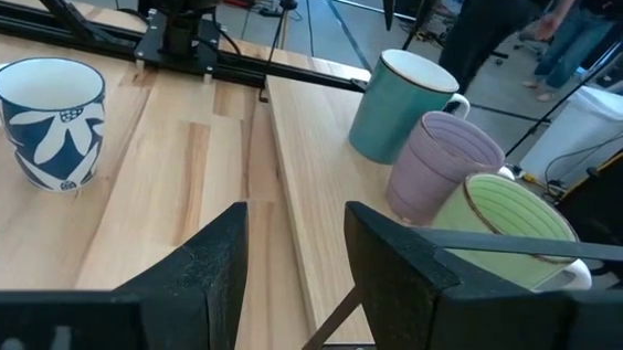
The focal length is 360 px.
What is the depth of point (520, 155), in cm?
258.6
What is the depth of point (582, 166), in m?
2.163
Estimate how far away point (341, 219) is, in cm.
36.7
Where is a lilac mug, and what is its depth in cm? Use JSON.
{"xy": [450, 151], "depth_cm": 31.8}
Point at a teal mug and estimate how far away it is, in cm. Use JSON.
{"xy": [413, 86], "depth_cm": 38.3}
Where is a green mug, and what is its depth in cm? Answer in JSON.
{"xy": [492, 205], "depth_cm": 29.1}
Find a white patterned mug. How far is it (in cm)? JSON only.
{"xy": [46, 88], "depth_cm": 33.5}
